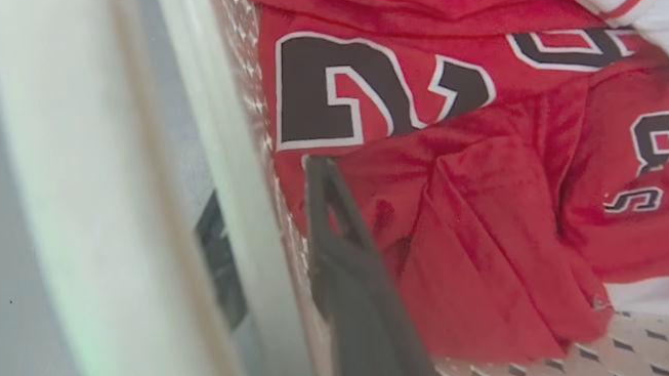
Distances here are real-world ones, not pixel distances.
Prompt: Quick check: how far is the point at <667, 131> from the point at <482, 143>? Roughly is fine.
Response: 71 mm.

Prompt: Guess how far the point at <614, 293> is from the lens. Roughly is fine.
Response: 210 mm.

Prompt: the depth at the point at <667, 131>? Roughly is fine.
Response: 197 mm.

